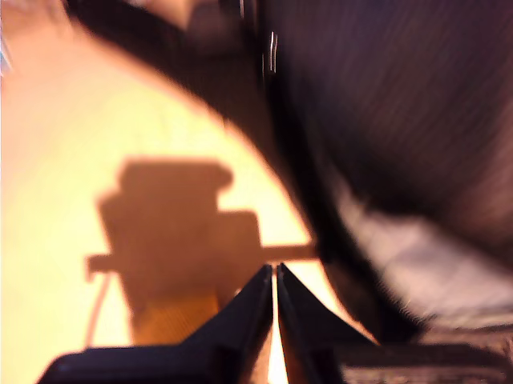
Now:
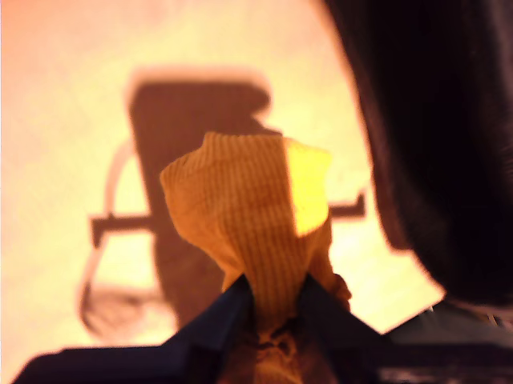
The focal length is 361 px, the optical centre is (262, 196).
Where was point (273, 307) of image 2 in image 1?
moved
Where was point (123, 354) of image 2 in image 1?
on the gripper
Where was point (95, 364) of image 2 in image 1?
on the gripper
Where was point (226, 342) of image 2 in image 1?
on the gripper
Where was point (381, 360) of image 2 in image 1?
on the gripper
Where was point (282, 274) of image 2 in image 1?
moved
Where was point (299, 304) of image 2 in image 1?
on the gripper
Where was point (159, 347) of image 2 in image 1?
on the gripper
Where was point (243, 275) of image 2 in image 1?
on the gripper
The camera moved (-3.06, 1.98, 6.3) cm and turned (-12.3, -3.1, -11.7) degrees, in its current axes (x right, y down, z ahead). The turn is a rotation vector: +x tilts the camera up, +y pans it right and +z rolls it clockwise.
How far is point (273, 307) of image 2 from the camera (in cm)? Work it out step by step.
In image 1: it moved, so can't triangulate
Estimated depth ≈ 10.3 cm
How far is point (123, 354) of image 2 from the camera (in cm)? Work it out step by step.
In image 1: it moves with the camera, so can't triangulate
Estimated depth ≈ 5.7 cm
